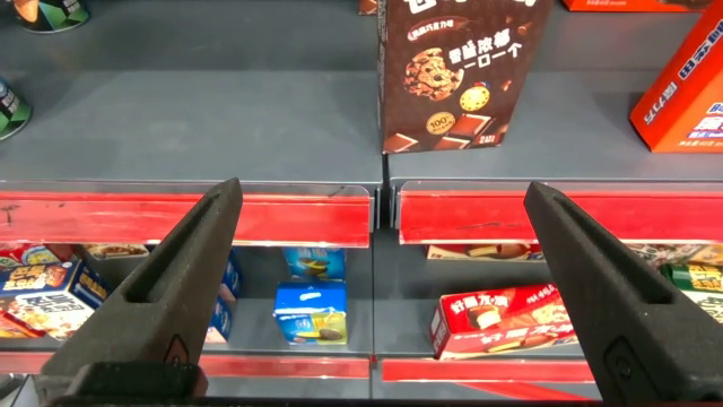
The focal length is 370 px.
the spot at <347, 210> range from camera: 28.1 cm
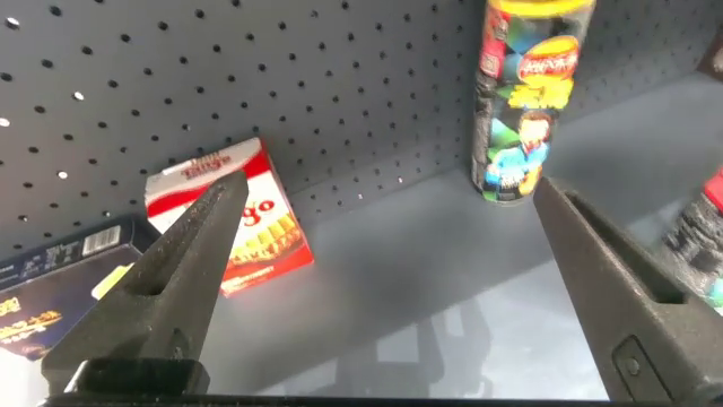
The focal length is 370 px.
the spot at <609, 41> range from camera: 42.1 cm
